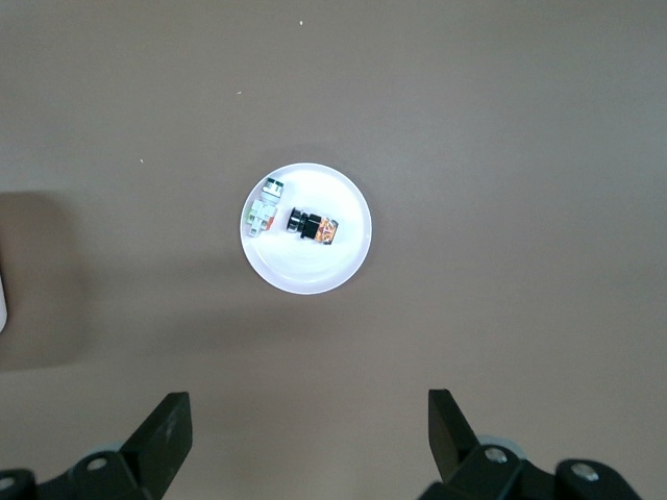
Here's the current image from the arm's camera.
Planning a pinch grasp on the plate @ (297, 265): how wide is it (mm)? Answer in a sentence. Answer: I'd estimate 184 mm.
